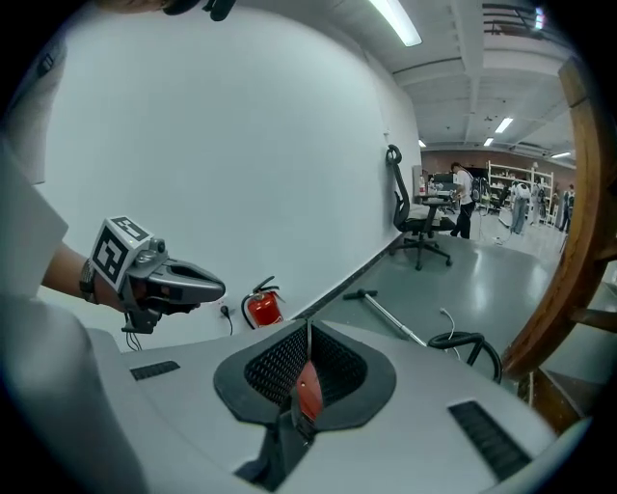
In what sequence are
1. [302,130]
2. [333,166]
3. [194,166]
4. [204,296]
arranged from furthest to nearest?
[333,166] → [302,130] → [194,166] → [204,296]

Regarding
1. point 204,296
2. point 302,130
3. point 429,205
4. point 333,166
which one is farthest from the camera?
point 429,205

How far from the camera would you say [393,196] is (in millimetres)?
1449

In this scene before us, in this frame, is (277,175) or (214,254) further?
(277,175)

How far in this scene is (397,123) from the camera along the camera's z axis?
1324 millimetres

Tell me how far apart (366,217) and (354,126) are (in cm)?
70.8

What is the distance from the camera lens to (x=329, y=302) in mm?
1026

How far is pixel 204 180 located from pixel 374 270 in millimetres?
1395

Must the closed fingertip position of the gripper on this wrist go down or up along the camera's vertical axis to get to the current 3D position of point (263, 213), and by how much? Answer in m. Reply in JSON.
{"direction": "up", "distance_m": 0.200}

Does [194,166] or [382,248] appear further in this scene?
[382,248]

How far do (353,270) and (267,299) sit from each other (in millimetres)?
794

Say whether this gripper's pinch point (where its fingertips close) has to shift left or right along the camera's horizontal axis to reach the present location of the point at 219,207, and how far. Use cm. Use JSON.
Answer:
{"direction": "left", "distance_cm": 34.2}

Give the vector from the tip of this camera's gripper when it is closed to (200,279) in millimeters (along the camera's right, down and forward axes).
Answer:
(-151, -7, 69)

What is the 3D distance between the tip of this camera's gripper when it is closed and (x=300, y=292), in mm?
769

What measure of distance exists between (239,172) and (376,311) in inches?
42.54

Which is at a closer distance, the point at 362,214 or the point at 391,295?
the point at 391,295

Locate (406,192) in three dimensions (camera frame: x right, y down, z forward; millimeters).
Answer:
(843, -485, 1114)

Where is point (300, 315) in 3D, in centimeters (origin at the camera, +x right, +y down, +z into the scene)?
(-6.9, 43.6, 87.0)

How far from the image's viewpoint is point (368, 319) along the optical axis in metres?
0.830

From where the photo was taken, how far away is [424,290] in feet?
3.081

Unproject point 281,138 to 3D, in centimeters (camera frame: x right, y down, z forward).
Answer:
(-13.5, -50.3, 57.7)

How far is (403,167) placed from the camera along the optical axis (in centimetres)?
155.2

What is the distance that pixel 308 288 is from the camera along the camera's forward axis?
2.895 ft

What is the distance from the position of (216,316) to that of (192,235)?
36.5 centimetres

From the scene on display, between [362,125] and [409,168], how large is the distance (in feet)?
4.288

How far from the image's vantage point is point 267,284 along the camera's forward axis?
0.690 m

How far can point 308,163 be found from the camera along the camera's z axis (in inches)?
27.47
